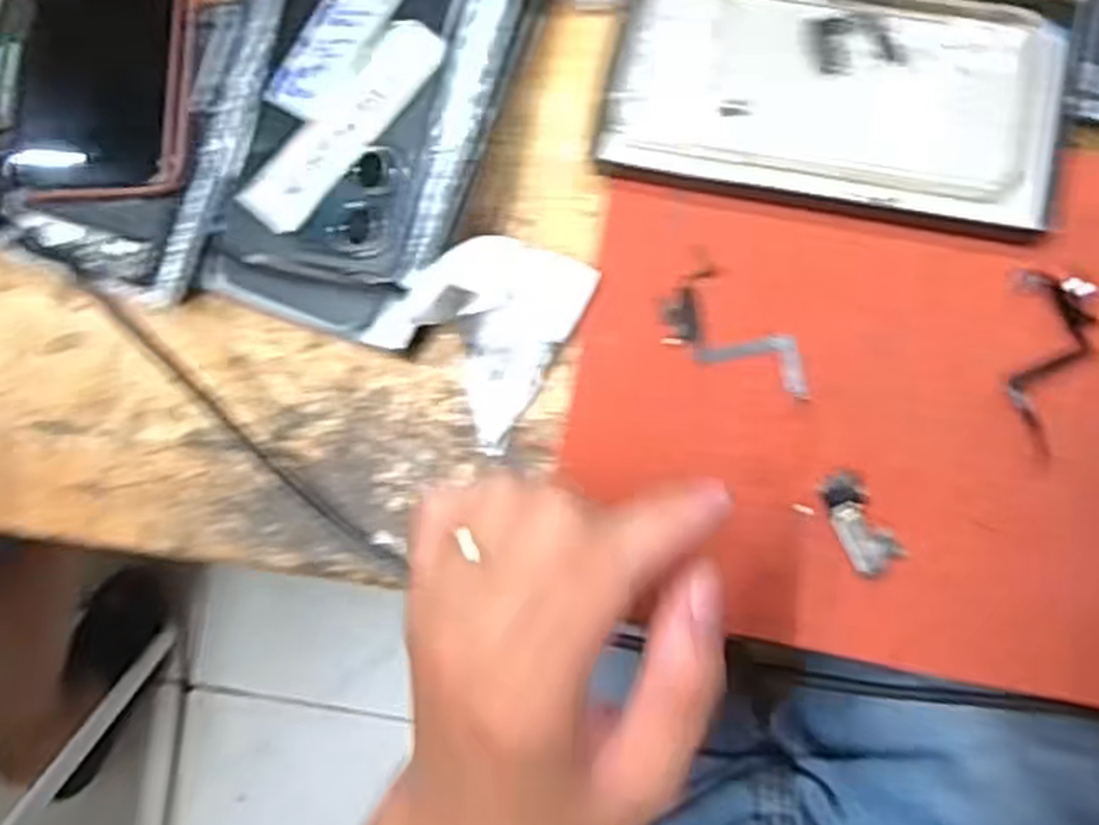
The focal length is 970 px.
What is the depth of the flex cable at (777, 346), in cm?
37.6
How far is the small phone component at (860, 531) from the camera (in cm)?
35.7
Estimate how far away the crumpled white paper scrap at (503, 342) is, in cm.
38.5
